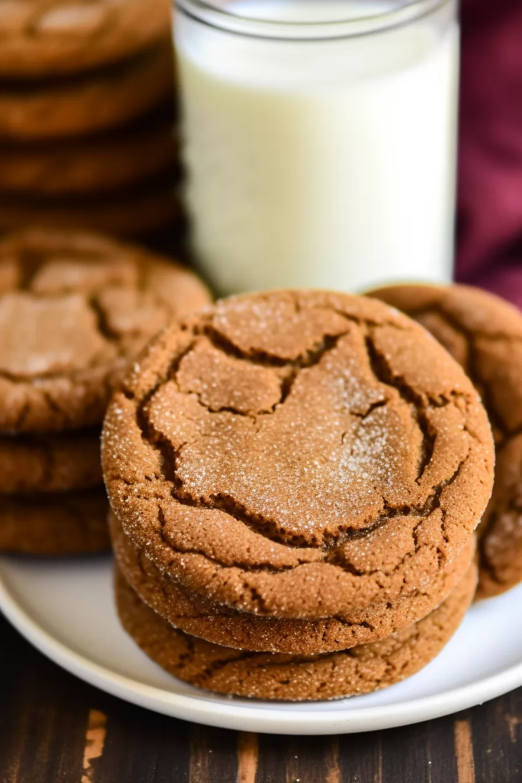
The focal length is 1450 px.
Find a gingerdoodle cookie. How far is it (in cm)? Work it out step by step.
Position in the image: (299, 453)
Edges: (102, 444), (490, 462)
Span in pixels = √((490 − 102)² + (462 − 444)²) = 388 px
Actual span ≈ 7.9 cm
Distance = focal length × actual span / span in pixels = 1450 × 7.9 / 388 = 29.5 cm
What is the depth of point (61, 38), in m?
0.36
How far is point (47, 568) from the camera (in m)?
0.33
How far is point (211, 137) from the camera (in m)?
0.37
